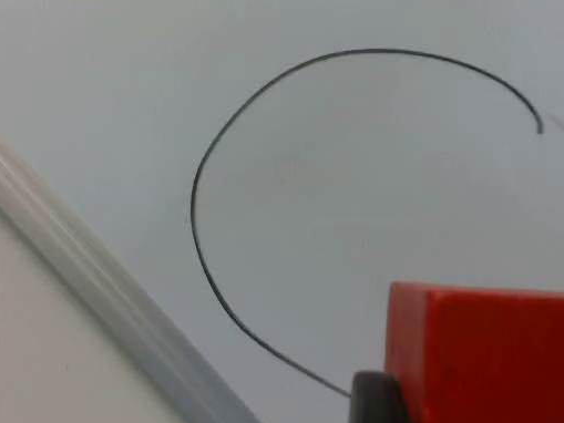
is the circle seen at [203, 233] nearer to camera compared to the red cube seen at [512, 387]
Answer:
no
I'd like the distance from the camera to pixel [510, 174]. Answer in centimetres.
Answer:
22.4
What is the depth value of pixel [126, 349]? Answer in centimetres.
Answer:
22.8
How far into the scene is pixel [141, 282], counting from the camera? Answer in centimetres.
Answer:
22.5
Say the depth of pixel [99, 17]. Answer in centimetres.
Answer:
23.6
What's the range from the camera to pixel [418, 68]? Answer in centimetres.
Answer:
22.9
